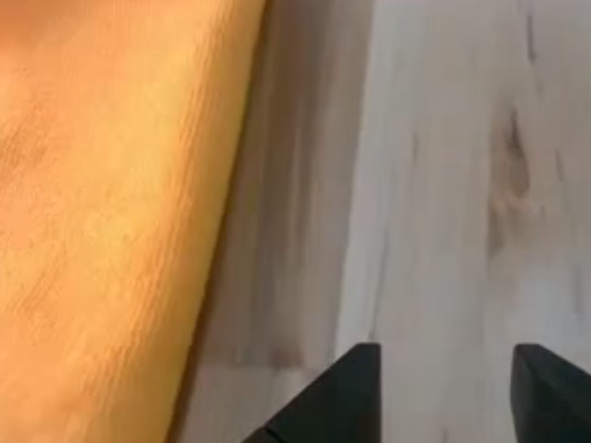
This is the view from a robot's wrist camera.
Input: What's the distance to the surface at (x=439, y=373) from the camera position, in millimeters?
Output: approximately 189 millimeters
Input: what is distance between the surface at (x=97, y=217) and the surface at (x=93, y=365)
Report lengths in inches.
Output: approximately 1.9 inches
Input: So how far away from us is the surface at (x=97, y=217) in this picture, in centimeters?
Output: approximately 22.3 centimeters
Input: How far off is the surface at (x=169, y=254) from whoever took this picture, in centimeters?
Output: approximately 21.1 centimeters
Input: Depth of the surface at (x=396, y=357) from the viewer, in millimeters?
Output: approximately 195 millimeters
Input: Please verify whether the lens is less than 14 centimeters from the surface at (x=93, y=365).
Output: no
